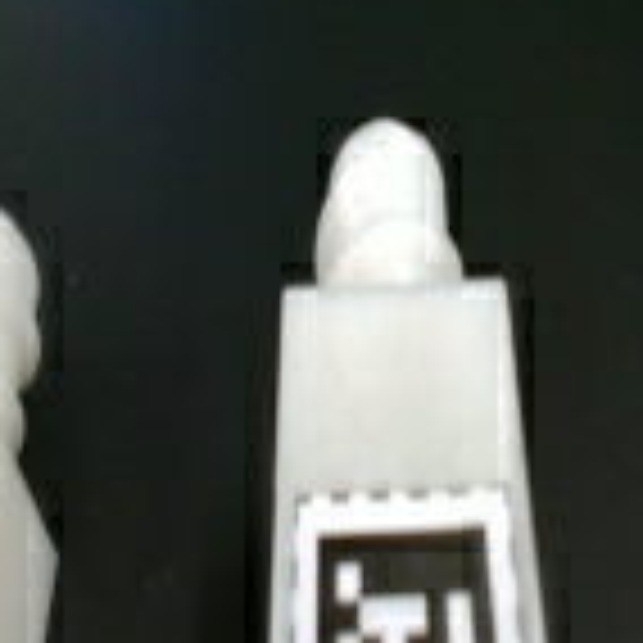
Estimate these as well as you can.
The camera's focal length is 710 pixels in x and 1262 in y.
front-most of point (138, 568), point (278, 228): point (138, 568)
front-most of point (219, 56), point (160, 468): point (160, 468)
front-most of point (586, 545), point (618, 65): point (586, 545)
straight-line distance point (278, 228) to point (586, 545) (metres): 0.07
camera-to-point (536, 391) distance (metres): 0.13
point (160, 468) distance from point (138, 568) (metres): 0.01
